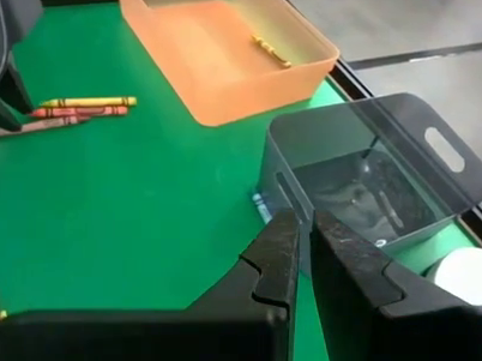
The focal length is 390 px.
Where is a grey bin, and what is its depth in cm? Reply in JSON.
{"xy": [354, 166], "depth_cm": 44.4}
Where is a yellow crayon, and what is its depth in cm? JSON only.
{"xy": [127, 101], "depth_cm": 41.7}
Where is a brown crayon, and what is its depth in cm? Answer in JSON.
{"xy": [48, 124], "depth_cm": 37.5}
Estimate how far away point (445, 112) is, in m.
2.11
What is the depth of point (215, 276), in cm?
32.5
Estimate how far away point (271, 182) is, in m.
0.35
